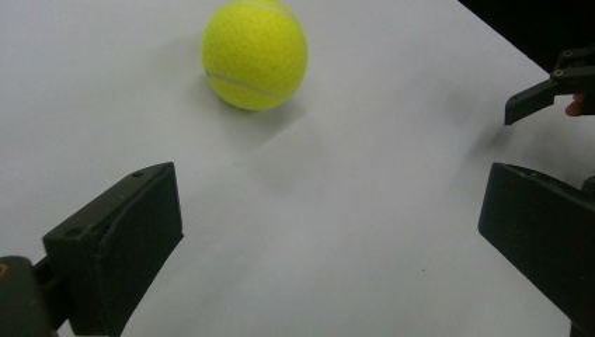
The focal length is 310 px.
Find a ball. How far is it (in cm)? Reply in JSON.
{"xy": [256, 55], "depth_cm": 16.2}
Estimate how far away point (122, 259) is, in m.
0.066
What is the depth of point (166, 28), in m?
0.222
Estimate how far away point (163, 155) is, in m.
0.179
